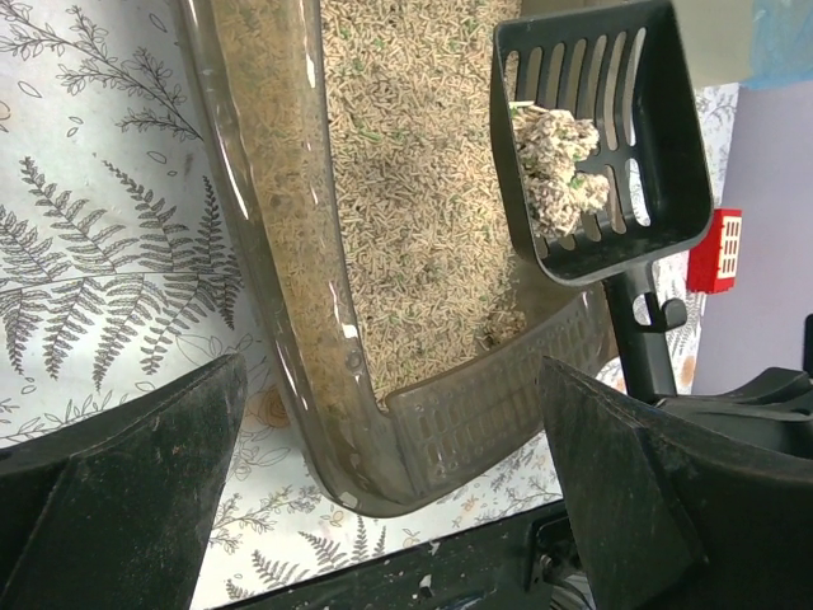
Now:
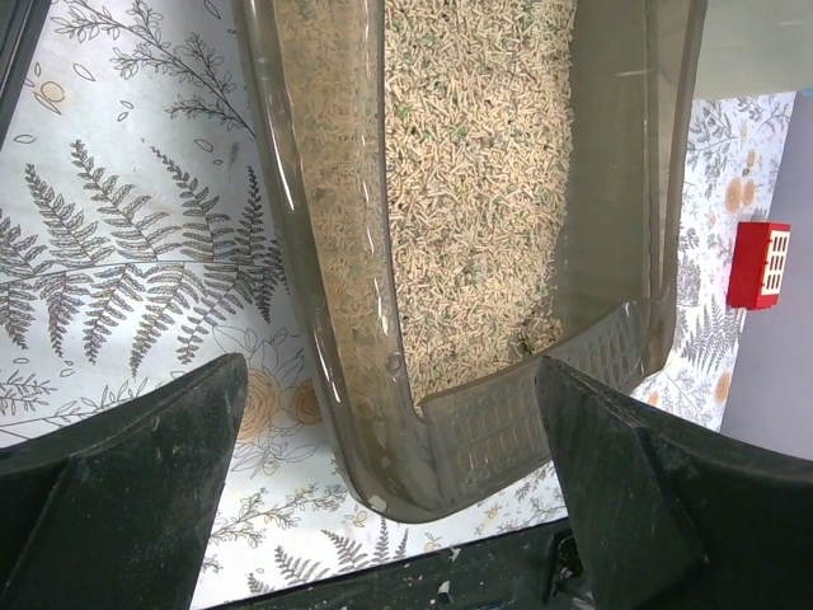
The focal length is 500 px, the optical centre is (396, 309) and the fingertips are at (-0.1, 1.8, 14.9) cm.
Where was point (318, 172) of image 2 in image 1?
[273, 179]
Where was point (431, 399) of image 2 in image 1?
[395, 395]
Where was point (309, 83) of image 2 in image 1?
[258, 92]
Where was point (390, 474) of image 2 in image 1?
[359, 471]
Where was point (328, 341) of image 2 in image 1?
[289, 343]
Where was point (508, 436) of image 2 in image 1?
[474, 426]
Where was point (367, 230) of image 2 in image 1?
[325, 233]
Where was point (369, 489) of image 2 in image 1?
[339, 487]
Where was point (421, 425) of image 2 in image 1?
[386, 420]
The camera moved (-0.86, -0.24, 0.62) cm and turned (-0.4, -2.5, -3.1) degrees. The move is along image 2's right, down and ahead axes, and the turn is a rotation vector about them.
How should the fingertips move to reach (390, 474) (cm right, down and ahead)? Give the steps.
Same point in image 1: (359, 471)
Lens distortion: small
Without the rotation = (359, 471) rotated by (0.4, 2.5, 3.1) degrees = (372, 465)
Parallax in x = 372 - 390 = -18 px
Pixels from centre = 372 - 396 = -24 px
Depth = (focal length * move right - pixels from centre * move ahead) / parallax = (500 * (-0.86) - (-24) * 0.62) / (-18) = (-430 - (-14.88)) / (-18) = -415.12 / (-18) = 23.1 cm
Right of the camera = (x - centre x) * depth / focal length = (390 - 396) * 23.1 / 500 = -0.3 cm
Down from the camera = (y - centre y) * depth / focal length = (474 - 309) * 23.1 / 500 = 7.6 cm
Offset = (right, down, depth) - fingertips = (-0.3, 7.6, 23.1) - (-0.1, 1.8, 14.9) = (-0.2, 5.8, 8.2) cm
Would closing now pinch that exact spot? no
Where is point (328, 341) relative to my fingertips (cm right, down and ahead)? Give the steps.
Same point in image 1: (289, 343)
Lens distortion: small
Without the rotation = (289, 343) rotated by (0.4, 2.5, 3.1) degrees = (310, 334)
Parallax in x = 310 - 328 = -18 px
Pixels from centre = 310 - 396 = -86 px
Depth = (focal length * move right - pixels from centre * move ahead) / parallax = (500 * (-0.86) - (-86) * 0.62) / (-18) = (-430 - (-53.32)) / (-18) = -376.68 / (-18) = 20.9 cm
Right of the camera = (x - centre x) * depth / focal length = (328 - 396) * 20.9 / 500 = -2.8 cm
Down from the camera = (y - centre y) * depth / focal length = (341 - 309) * 20.9 / 500 = 1.3 cm
Offset = (right, down, depth) - fingertips = (-2.8, 1.3, 20.9) - (-0.1, 1.8, 14.9) = (-2.7, -0.5, 6.0) cm
Would closing now pinch that exact spot? no
